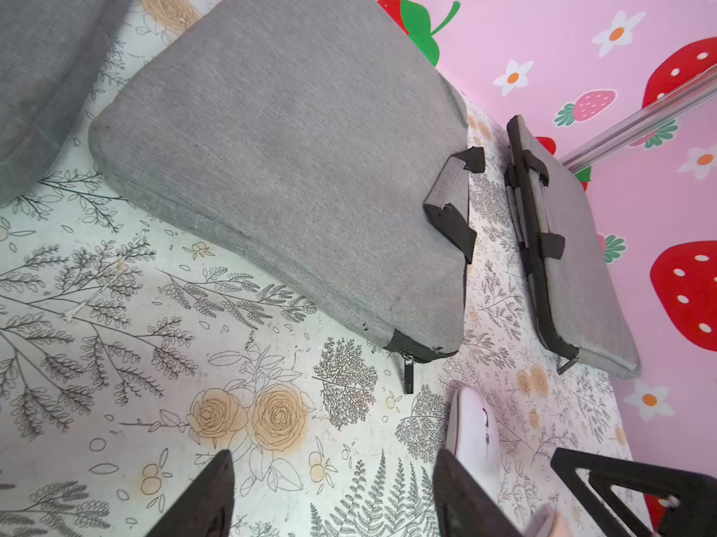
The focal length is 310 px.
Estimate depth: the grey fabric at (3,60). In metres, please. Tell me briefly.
Estimated at 0.15 meters.
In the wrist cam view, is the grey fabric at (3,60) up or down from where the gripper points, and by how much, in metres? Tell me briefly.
Moving 0.11 meters up aligns it.
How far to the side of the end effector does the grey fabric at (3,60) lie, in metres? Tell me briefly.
It's 0.16 meters left.
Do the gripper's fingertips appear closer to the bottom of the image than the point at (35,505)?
No.
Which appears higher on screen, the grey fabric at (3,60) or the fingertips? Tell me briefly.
The grey fabric at (3,60) is higher in the shot.
